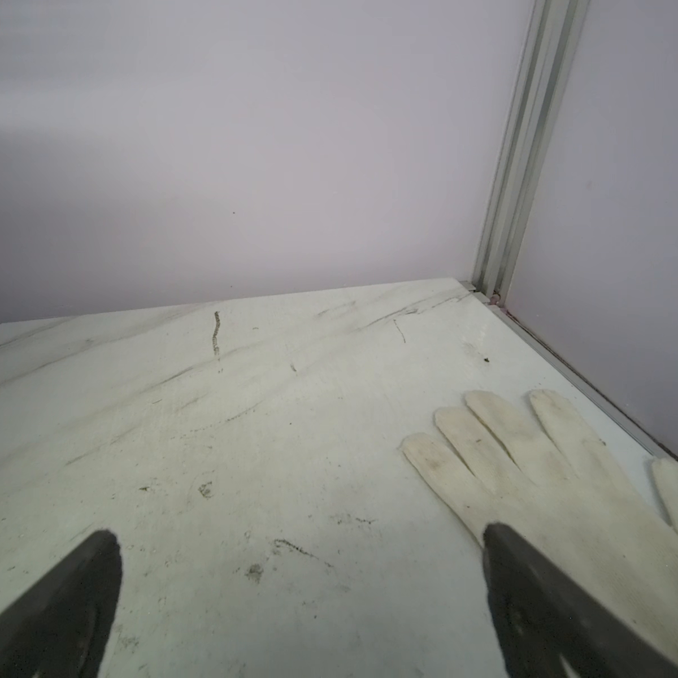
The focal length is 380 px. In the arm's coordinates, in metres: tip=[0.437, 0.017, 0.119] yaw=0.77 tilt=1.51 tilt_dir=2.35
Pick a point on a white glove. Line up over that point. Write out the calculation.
White glove: at (581, 499)
Spot straight below the gripper: below the image
Offset right in the image ≈ 0.159 m
Offset up in the image ≈ 0.082 m
Image right, in the arm's axes = (cos(yaw), sin(yaw)) = (cos(0.77), sin(0.77)) = (0.718, 0.696)
Image up, in the arm's axes = (-sin(yaw), cos(yaw)) = (-0.696, 0.718)
Move = offset right * image right + offset up * image up = 0.159 * (0.718, 0.696) + 0.082 * (-0.696, 0.718) = (0.057, 0.170) m
Goal = tip + move = (0.437, 0.017) + (0.057, 0.170) = (0.494, 0.187) m
Distance to move = sqrt(0.057^2 + 0.170^2) = 0.179 m
Lined up to begin with (within 0.02 m)? 0.179 >= 0.02, so no
